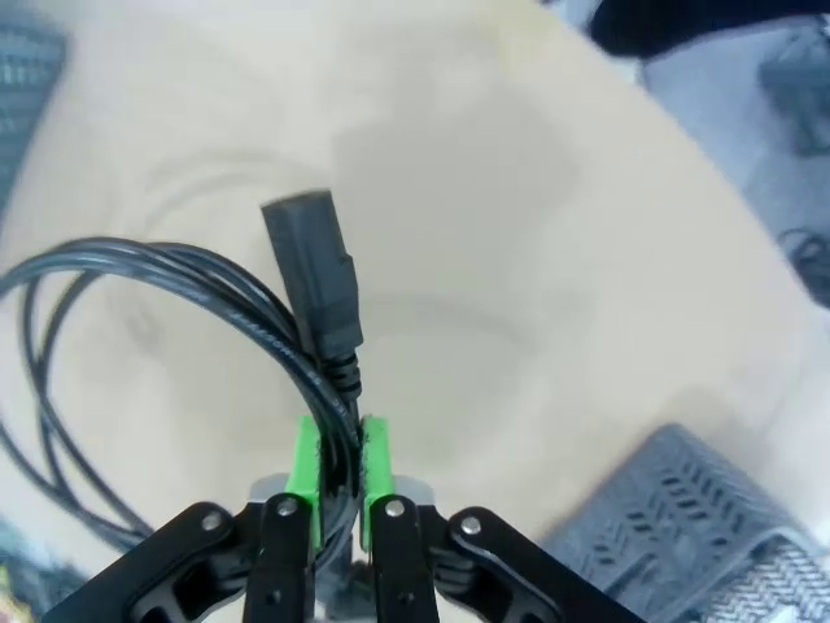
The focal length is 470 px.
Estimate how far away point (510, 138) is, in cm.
22.6
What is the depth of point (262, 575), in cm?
7.6
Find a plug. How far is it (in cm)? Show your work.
Position in the image: (311, 279)
Endpoints: (295, 315), (358, 296)
Span in pixels = √((358 - 295)² + (315 - 296)²) = 66 px
Physical span ≈ 1.7 cm
Distance = focal length × physical span / span in pixels = 470 × 1.7 / 66 = 12.1 cm
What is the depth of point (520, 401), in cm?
28.3
